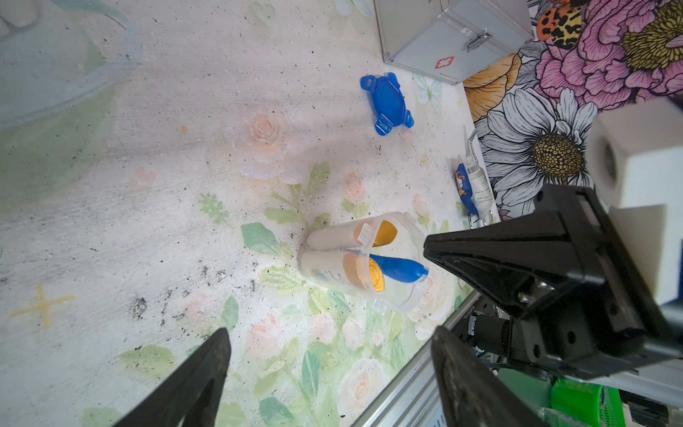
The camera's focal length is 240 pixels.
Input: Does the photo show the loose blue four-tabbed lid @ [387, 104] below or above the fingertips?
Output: Above.
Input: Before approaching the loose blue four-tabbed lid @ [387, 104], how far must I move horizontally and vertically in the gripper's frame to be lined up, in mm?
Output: Right 97 millimeters, up 49 millimeters.
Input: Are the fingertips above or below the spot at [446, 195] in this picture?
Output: Below.
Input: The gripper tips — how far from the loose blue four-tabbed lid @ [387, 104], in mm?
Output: 412 millimeters.
